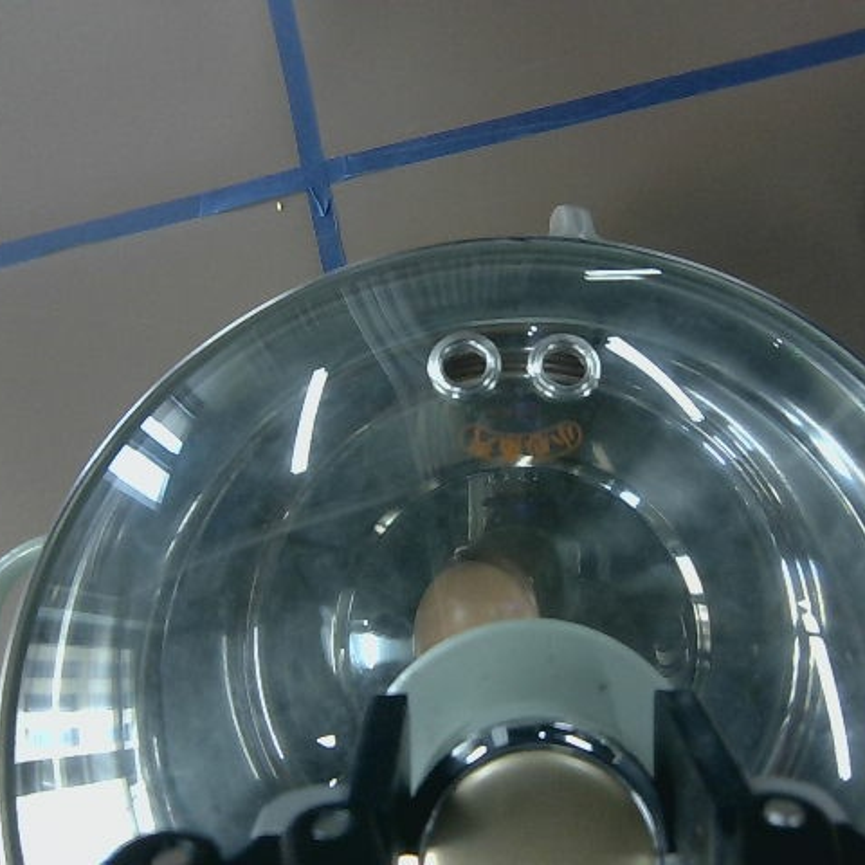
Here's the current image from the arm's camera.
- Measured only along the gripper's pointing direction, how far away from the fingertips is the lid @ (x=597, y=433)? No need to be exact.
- 10 centimetres.
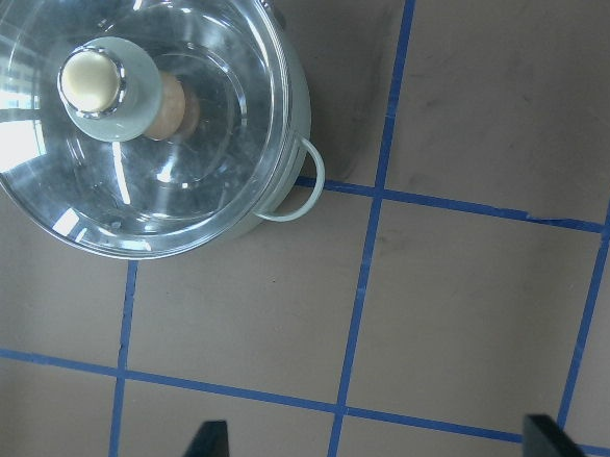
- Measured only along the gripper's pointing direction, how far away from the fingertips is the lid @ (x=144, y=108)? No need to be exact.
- 17 centimetres.
